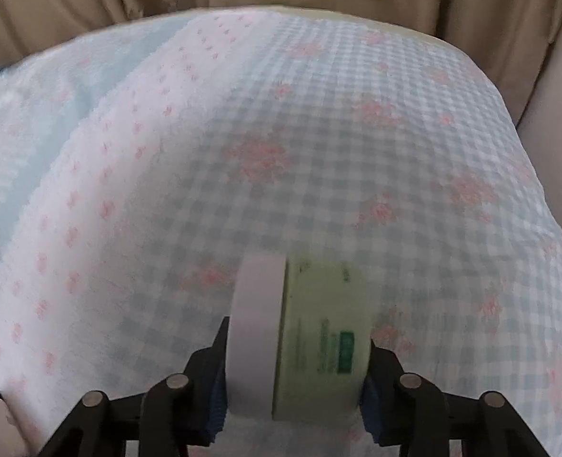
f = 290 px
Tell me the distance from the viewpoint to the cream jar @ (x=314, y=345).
8.2 cm
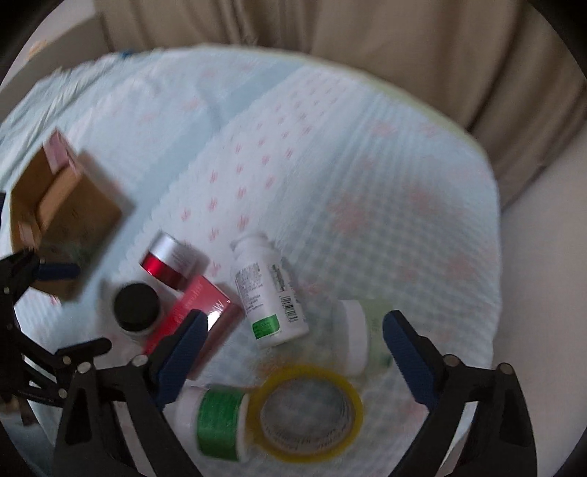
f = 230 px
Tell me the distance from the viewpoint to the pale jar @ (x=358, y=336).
16.6 cm
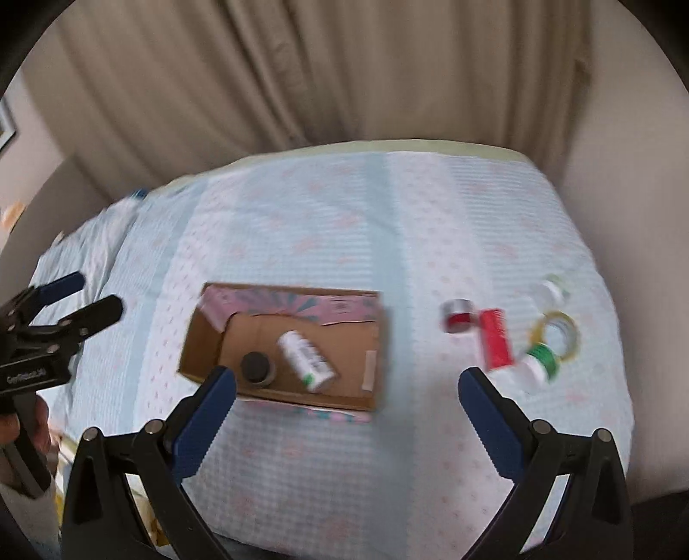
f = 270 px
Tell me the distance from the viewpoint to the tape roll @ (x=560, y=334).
39.7 cm
